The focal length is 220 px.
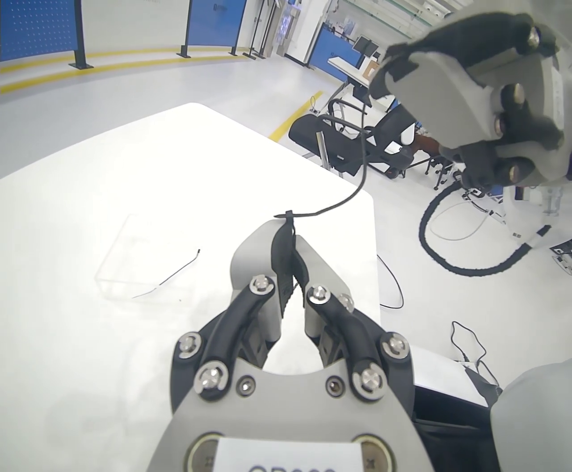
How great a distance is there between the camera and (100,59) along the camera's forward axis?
5.619 ft

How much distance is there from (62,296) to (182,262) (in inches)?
4.96

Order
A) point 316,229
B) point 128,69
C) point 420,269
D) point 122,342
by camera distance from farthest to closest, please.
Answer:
1. point 128,69
2. point 420,269
3. point 316,229
4. point 122,342

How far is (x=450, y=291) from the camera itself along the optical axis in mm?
1554

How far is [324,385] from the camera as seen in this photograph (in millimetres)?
63

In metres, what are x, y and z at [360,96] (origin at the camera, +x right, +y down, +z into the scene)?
(0.657, -1.309, 1.957)

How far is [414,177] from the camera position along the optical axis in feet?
9.079

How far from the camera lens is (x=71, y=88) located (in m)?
1.402

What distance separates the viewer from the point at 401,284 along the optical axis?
1.432 meters

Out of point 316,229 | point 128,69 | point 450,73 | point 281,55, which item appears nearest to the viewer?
point 450,73

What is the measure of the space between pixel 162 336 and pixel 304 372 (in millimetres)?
171

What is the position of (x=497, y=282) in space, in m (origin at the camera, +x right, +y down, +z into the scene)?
(1.928, 0.434, 1.874)

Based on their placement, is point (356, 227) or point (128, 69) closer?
point (356, 227)

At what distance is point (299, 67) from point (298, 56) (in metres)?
0.381

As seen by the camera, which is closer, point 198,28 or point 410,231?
point 410,231

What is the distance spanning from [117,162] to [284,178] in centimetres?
33.0

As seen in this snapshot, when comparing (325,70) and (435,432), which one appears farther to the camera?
(325,70)

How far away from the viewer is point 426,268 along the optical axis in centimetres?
163.2

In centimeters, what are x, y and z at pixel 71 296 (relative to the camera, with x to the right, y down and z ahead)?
(-23.4, 6.5, 21.3)

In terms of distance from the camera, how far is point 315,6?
4131 millimetres

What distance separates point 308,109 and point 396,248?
239.2 centimetres

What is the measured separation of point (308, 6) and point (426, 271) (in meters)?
5.724

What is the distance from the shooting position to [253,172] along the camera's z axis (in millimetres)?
487
